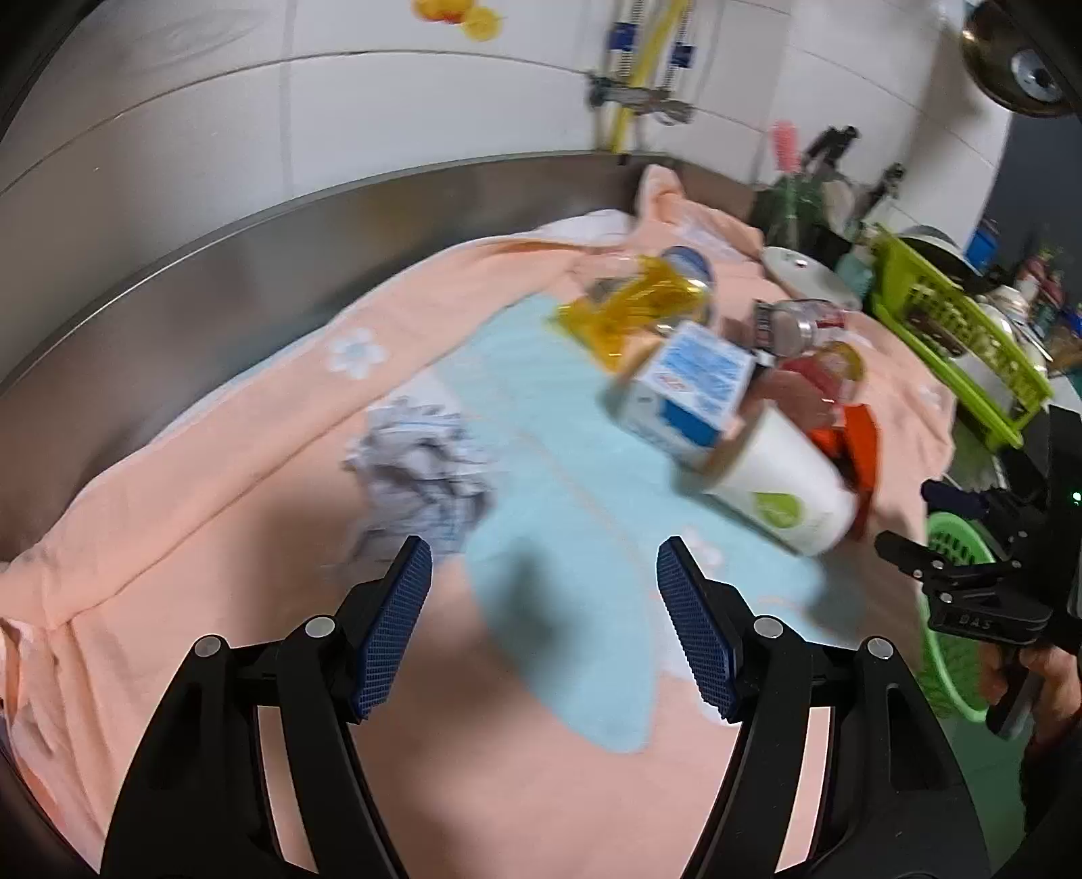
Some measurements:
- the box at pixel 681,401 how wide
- I'd estimate 64 mm.
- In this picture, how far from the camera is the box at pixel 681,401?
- It's about 241 mm away.
